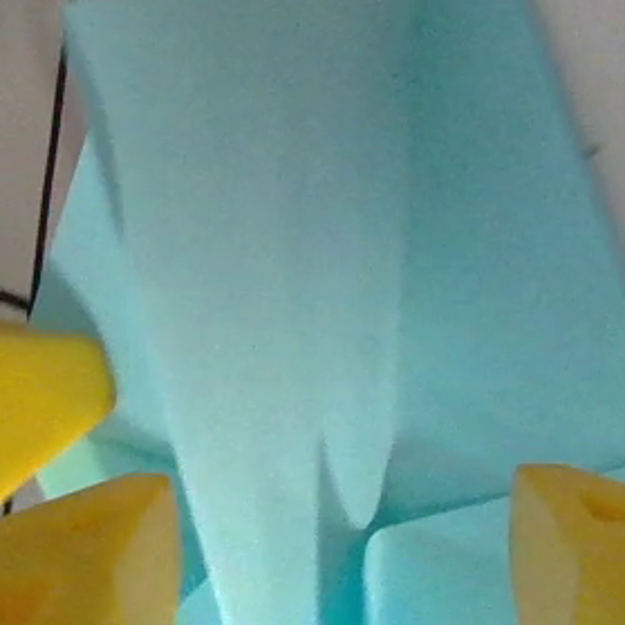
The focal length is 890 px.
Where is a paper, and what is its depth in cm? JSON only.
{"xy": [337, 254], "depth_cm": 16.2}
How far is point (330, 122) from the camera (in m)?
0.165
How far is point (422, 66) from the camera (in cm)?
16.2
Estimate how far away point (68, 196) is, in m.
0.225
